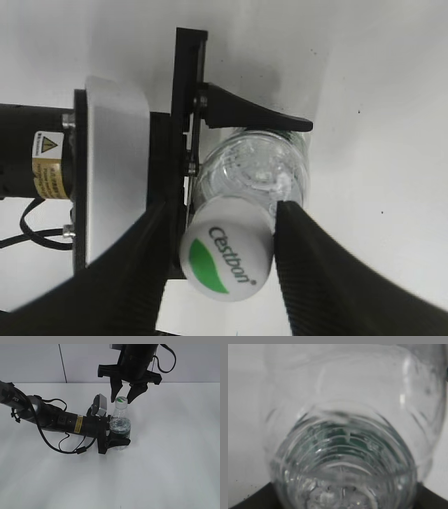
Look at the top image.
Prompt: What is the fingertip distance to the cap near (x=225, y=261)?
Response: 1.5 centimeters.

